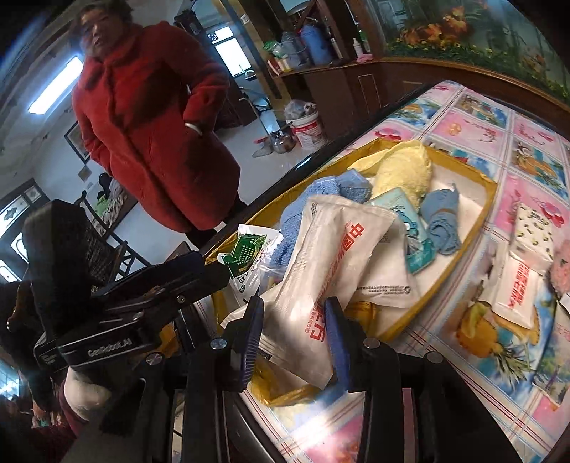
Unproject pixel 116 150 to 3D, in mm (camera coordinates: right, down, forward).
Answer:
(-514, -280, 448)

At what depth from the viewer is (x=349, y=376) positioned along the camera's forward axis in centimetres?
6.3

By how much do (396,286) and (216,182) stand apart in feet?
2.109

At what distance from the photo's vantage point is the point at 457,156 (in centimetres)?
23.8

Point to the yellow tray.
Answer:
(488, 199)

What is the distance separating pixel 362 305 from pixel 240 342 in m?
0.105

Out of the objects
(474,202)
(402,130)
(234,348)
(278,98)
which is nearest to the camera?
(234,348)

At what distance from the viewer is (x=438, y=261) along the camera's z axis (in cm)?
17.5

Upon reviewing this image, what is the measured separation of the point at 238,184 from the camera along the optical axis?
73.2cm

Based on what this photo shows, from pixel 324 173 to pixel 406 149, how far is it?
0.108 m

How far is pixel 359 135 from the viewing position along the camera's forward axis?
1.155ft

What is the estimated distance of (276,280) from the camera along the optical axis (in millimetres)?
202

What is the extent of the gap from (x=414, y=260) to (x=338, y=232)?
0.083m

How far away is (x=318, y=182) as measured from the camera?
7.94 inches

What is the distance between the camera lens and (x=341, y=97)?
1263mm

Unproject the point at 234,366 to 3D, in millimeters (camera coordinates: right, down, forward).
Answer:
(-20, 43, 68)

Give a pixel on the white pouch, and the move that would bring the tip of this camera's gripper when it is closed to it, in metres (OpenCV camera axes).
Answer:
(321, 264), offset (0.017, -0.025, 0.000)

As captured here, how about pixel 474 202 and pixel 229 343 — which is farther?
pixel 474 202

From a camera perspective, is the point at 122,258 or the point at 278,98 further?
the point at 278,98
